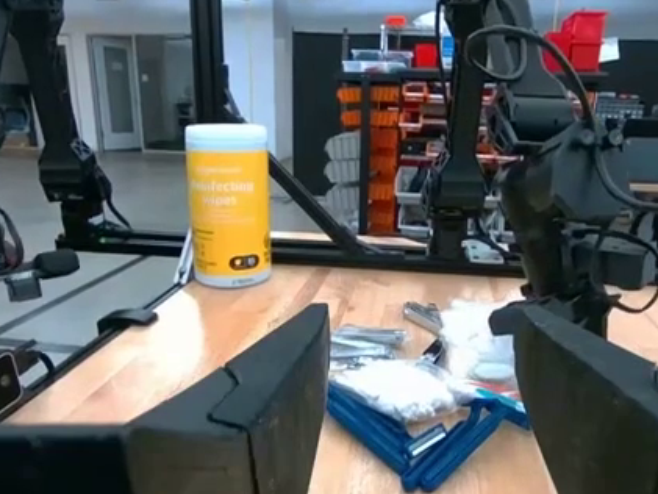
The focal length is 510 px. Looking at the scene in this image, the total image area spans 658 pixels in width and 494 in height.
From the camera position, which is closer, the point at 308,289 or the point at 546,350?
the point at 546,350

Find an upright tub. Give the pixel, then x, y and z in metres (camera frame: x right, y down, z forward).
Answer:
(227,202), at (-0.131, -0.059, 0.672)

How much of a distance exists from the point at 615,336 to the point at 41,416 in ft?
1.882

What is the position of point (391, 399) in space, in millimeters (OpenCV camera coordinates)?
(51, 123, 406)

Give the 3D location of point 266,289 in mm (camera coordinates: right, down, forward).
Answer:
(-84, 59, 704)

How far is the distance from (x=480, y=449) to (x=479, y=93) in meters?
0.452

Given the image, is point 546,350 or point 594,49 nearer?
point 546,350

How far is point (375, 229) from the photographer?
288.6 cm

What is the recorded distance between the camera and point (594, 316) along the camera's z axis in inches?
16.87

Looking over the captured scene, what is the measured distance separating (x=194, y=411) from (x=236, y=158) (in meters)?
0.618

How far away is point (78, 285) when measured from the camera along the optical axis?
3.179 metres

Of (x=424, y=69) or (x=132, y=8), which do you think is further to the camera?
(x=132, y=8)

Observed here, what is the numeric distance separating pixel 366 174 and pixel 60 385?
8.046 feet

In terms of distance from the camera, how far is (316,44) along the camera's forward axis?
467.1 cm

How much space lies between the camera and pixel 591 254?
40.6 centimetres

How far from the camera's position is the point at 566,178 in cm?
36.3

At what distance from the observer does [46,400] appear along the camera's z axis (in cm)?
45.5

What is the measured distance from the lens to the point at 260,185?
2.262ft
